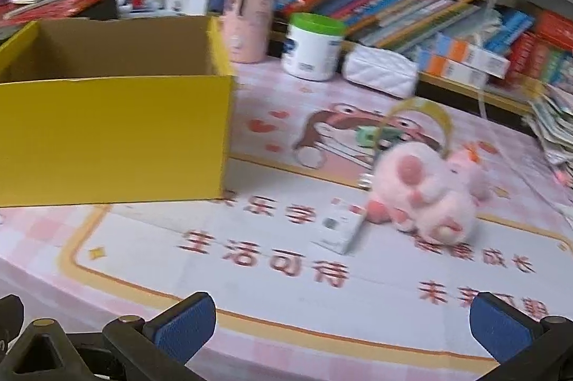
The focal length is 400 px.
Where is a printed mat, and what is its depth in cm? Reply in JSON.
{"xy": [334, 268], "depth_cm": 31.2}
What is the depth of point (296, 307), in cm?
27.3
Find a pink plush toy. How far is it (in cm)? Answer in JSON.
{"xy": [424, 189], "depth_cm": 33.2}
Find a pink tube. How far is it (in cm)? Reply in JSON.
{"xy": [249, 10], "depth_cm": 57.7}
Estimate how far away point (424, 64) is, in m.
0.709
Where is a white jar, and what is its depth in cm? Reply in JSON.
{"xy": [313, 47], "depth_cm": 59.4}
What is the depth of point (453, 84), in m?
0.711
